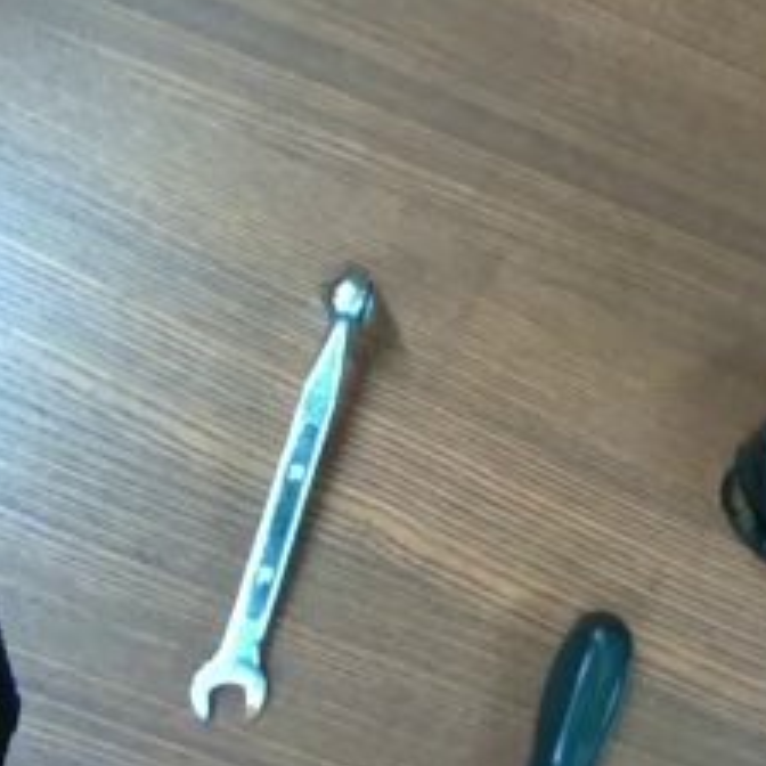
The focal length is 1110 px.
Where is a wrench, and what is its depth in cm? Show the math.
Pixel: (234, 668)
Endpoints: (231, 684), (344, 272)
Apparent size = √((344 − 231)² + (684 − 272)²) = 427 px
Physical size ≈ 12.1 cm
Distance = focal length × physical size / apparent size = 1110 × 12.1 / 427 = 31.5 cm
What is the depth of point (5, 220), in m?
0.326
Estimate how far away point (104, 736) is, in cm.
29.5
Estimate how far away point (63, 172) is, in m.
0.334
